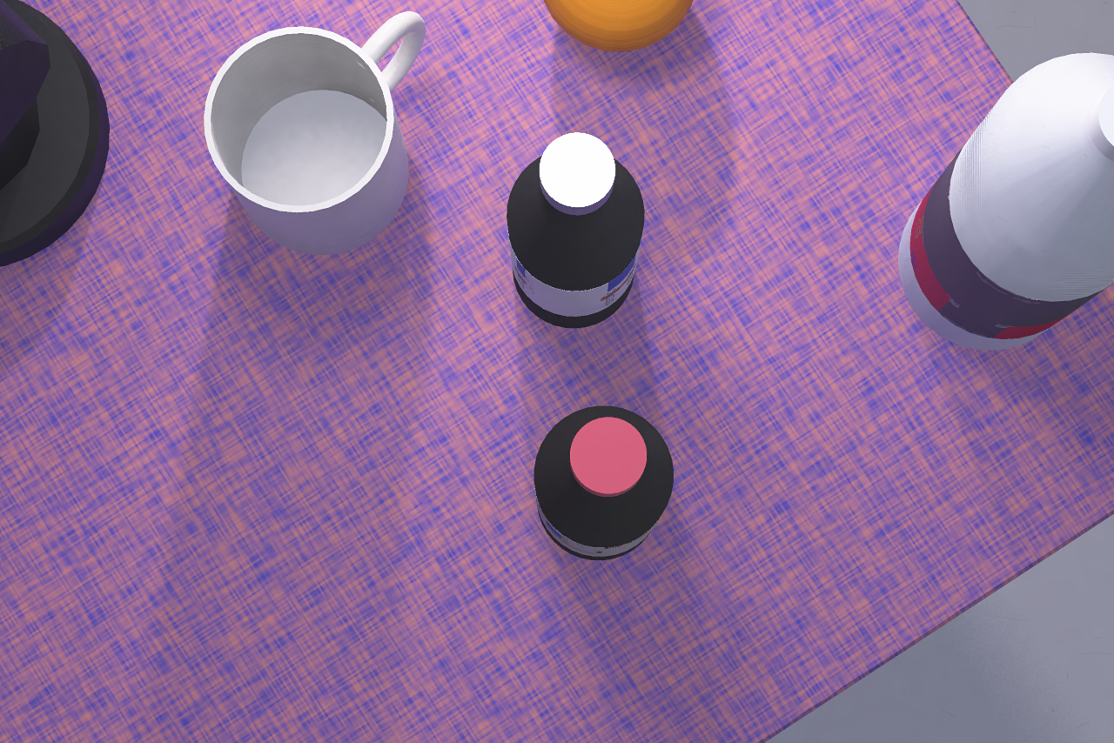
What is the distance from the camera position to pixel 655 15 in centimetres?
113.9

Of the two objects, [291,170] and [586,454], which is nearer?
[586,454]

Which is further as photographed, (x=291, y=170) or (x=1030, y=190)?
(x=291, y=170)

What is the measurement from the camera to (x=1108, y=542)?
181.8cm

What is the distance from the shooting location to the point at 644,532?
1027 millimetres

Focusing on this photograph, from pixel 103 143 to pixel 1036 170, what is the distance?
0.475m

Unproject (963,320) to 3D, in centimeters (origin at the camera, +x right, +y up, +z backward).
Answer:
(18.9, 2.4, -111.9)

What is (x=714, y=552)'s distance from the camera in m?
1.164

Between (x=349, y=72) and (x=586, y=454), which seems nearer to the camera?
(x=586, y=454)

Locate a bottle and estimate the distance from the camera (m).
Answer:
(574,232), 1.001 m

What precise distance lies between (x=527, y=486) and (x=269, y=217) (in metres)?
0.185

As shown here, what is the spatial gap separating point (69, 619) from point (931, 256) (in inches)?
17.53

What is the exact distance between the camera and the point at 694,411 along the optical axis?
1.172 m

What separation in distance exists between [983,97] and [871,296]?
115mm

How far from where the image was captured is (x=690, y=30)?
119.6 centimetres

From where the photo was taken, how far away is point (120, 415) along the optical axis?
1.172 m

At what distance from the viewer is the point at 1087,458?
1169 millimetres

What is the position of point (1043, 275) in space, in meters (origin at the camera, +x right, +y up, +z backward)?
(0.196, 0.039, -0.972)
